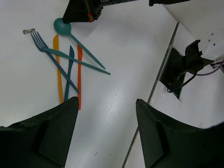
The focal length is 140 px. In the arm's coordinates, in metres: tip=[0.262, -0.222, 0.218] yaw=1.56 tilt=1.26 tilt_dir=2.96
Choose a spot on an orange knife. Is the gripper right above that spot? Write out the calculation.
Orange knife: at (58, 70)
Going straight down, the gripper lands at: (68, 117)
Gap right in the picture ≈ -0.038 m
Gap up in the picture ≈ 0.112 m
Picture right, in the arm's axes = (cos(yaw), sin(yaw)) = (cos(1.56), sin(1.56)) = (0.011, 1.000)
Picture up, in the arm's axes = (-sin(yaw), cos(yaw)) = (-1.000, 0.011)
Move = gap right * picture right + gap up * picture up = -0.038 * (0.011, 1.000) + 0.112 * (-1.000, 0.011) = (-0.112, -0.037) m
Target = tip + move = (0.262, -0.222) + (-0.112, -0.037) = (0.150, -0.259) m
Length of the move = sqrt((-0.112)^2 + (-0.037)^2) = 0.118 m
Lined up (within 0.02 m)? 0.118 >= 0.02, so no
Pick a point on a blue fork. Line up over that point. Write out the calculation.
Blue fork: at (41, 47)
Going straight down, the gripper lands at: (68, 117)
Gap right in the picture ≈ -0.086 m
Gap up in the picture ≈ 0.160 m
Picture right, in the arm's axes = (cos(yaw), sin(yaw)) = (cos(1.56), sin(1.56)) = (0.011, 1.000)
Picture up, in the arm's axes = (-sin(yaw), cos(yaw)) = (-1.000, 0.011)
Move = gap right * picture right + gap up * picture up = -0.086 * (0.011, 1.000) + 0.160 * (-1.000, 0.011) = (-0.161, -0.084) m
Target = tip + move = (0.262, -0.222) + (-0.161, -0.084) = (0.101, -0.306) m
Length of the move = sqrt((-0.161)^2 + (-0.084)^2) = 0.182 m
Lined up to begin with (within 0.02 m)? 0.182 >= 0.02, so no
